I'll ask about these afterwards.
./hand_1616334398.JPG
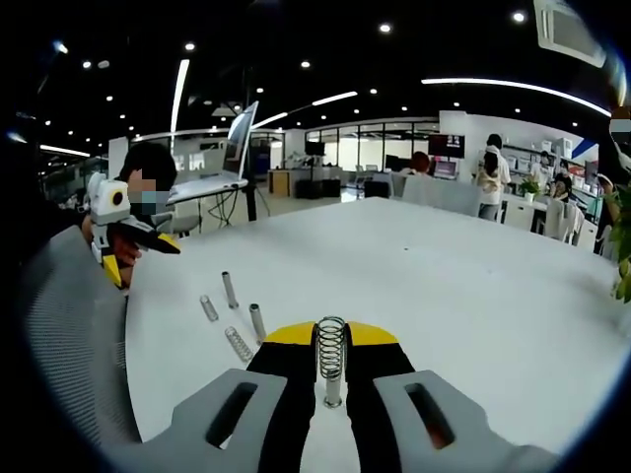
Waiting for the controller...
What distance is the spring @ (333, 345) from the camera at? approximately 11.2 cm
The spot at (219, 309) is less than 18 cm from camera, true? nope
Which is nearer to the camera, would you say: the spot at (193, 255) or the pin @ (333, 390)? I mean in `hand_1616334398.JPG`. the pin @ (333, 390)
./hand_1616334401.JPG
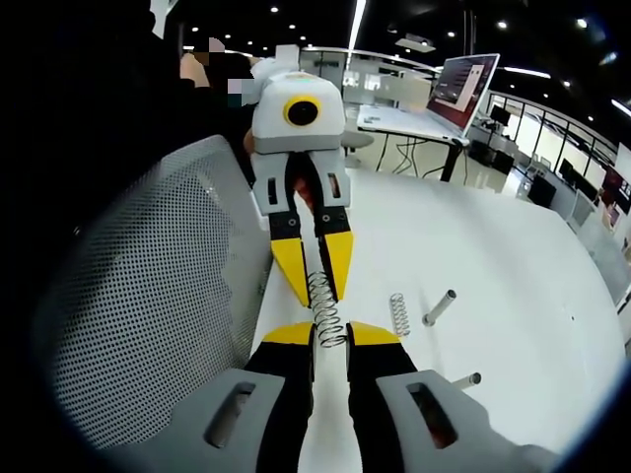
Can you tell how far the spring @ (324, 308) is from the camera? approximately 13.2 cm
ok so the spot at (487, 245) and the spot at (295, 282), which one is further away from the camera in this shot the spot at (487, 245)
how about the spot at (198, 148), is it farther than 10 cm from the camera yep
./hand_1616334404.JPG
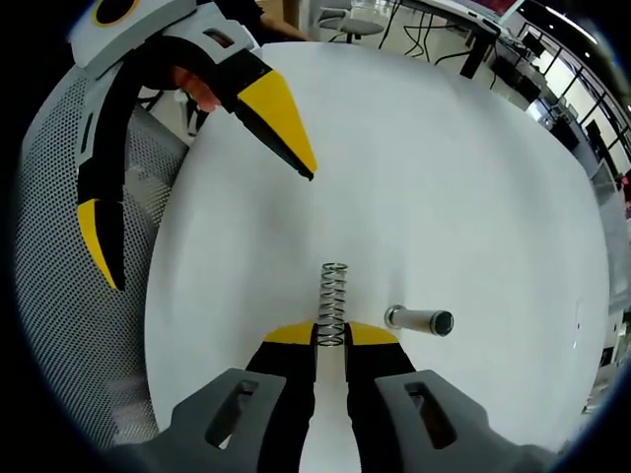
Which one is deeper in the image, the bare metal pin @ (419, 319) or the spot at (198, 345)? the spot at (198, 345)
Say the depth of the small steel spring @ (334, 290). approximately 12.0 cm
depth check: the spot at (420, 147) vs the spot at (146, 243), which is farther the spot at (420, 147)
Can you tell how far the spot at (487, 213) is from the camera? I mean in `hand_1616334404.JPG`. approximately 15.7 cm
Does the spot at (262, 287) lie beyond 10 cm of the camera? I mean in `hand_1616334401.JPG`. yep
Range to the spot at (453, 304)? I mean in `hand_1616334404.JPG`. approximately 12.9 cm
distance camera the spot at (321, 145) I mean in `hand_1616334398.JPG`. approximately 505.0 cm
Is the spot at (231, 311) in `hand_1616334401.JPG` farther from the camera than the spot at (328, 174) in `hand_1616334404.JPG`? yep
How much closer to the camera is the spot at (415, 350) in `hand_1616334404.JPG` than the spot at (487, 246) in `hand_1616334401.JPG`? 20.4 cm
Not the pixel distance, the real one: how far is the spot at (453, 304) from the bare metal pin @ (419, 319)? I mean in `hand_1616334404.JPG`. approximately 6.9 cm
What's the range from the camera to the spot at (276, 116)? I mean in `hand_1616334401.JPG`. approximately 13.6 cm
